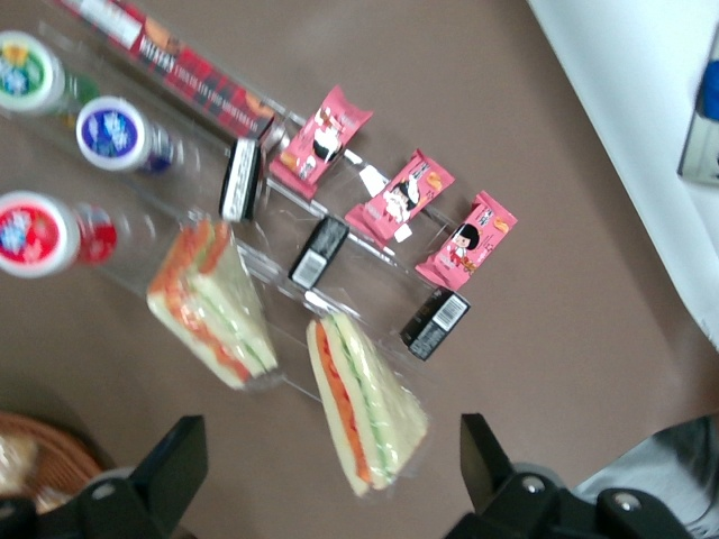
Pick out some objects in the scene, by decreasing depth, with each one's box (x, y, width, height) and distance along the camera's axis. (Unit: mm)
brown wicker basket: [0, 412, 102, 85], 507 mm
pink candy packet: [416, 191, 101, 100], 500 mm
pink candy packet: [346, 149, 109, 98], 487 mm
pink candy packet: [270, 85, 103, 114], 471 mm
small black box: [401, 287, 70, 73], 423 mm
small black box: [289, 216, 60, 74], 405 mm
small black box: [219, 138, 43, 84], 391 mm
bottle with white cap: [75, 95, 101, 78], 351 mm
bottle with white cap: [0, 30, 99, 86], 342 mm
wrapped sandwich: [307, 314, 121, 182], 332 mm
bottle with white cap: [0, 191, 118, 87], 294 mm
wrapped sandwich: [147, 220, 130, 169], 291 mm

